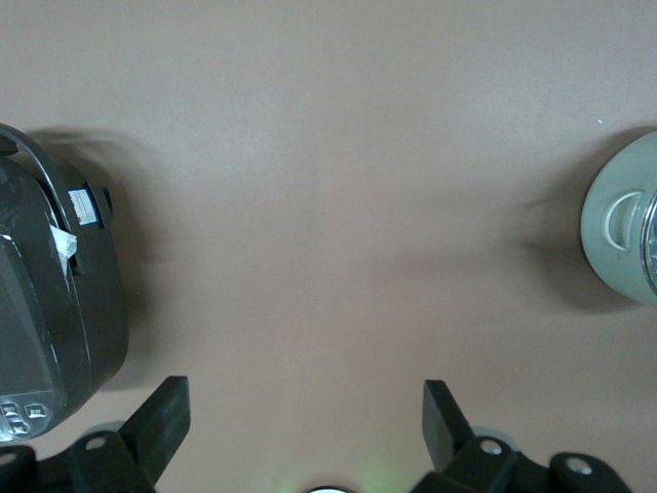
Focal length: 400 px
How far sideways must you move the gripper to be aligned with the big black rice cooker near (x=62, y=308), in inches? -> It comes to 11.8 inches to the left.
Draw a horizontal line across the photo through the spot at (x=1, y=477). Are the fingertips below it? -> No.
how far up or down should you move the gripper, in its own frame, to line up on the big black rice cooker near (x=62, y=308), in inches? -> You'd move 1.2 inches down.
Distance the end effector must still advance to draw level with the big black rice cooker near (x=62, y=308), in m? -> Around 0.287 meters to go.
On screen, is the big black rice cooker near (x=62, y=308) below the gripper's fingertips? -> No.
